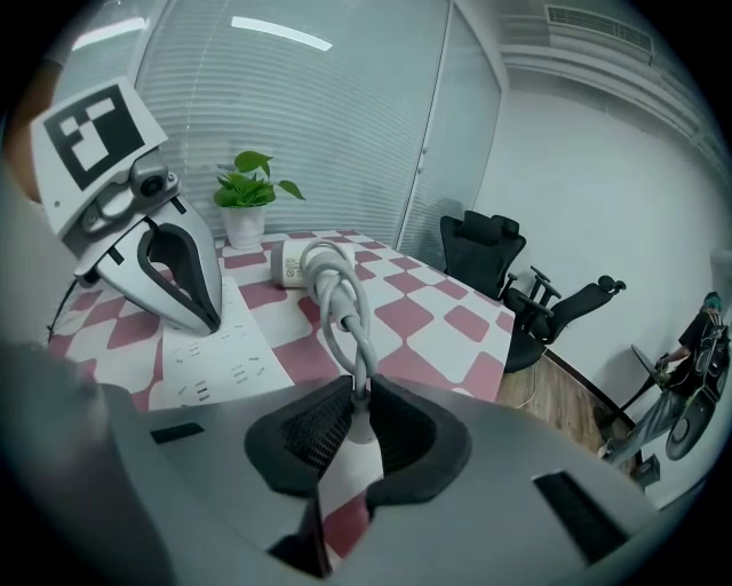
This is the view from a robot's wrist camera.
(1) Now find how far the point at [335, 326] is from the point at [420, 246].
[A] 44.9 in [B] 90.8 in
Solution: A
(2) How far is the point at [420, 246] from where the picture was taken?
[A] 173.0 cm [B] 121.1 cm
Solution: B
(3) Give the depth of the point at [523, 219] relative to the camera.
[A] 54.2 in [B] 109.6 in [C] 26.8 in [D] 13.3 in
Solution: A
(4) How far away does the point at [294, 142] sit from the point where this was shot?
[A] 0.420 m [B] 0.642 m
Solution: A
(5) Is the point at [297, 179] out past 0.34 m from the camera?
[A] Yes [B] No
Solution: A
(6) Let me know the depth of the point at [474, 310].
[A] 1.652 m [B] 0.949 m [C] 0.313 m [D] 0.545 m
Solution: C
